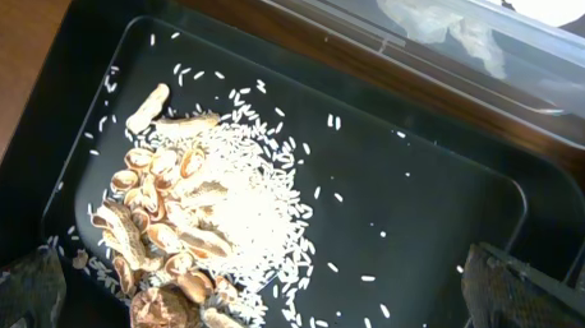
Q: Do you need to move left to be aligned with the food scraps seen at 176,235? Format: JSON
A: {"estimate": true}
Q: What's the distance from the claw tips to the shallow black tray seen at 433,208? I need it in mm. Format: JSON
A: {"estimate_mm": 137}
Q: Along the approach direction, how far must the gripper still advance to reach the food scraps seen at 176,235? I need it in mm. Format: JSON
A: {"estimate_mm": 115}
